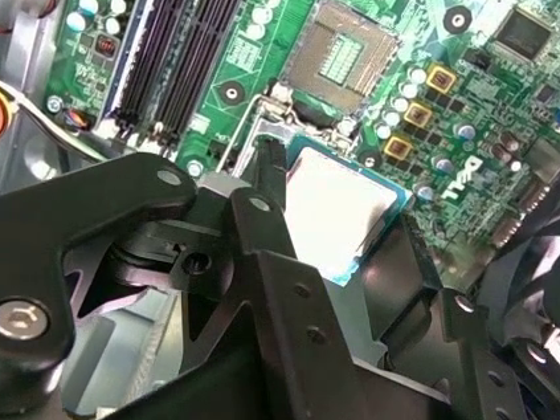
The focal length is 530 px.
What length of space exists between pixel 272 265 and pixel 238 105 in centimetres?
17.6

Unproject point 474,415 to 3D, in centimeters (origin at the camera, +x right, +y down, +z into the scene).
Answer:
(3.1, 3.3, 8.1)

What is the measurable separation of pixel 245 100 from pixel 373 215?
0.123 m

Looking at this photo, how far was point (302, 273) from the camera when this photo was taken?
3.58 inches

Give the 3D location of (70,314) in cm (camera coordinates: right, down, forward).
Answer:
(-2.8, 1.4, 6.9)

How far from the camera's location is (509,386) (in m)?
0.090

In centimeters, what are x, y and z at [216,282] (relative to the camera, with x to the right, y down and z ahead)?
(-1.3, 1.6, 11.1)

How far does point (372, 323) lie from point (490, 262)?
11.1cm

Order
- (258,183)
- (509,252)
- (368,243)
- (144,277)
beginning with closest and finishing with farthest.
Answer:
1. (144,277)
2. (258,183)
3. (368,243)
4. (509,252)

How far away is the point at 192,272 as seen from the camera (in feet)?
0.364

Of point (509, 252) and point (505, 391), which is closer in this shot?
point (505, 391)

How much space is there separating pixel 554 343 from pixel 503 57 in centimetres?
12.9

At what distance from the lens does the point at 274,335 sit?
7.6 cm

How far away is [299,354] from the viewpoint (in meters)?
0.073

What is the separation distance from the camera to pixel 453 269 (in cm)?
28.7

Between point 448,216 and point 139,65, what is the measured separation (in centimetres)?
17.1

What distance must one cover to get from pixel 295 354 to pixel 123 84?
0.639 ft

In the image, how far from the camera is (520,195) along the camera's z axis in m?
0.265

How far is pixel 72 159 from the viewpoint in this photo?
0.282m

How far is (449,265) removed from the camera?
0.945 feet

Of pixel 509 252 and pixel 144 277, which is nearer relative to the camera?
pixel 144 277

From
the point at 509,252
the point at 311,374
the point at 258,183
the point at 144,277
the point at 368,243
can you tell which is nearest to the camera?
the point at 311,374

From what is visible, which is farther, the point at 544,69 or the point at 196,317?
the point at 544,69
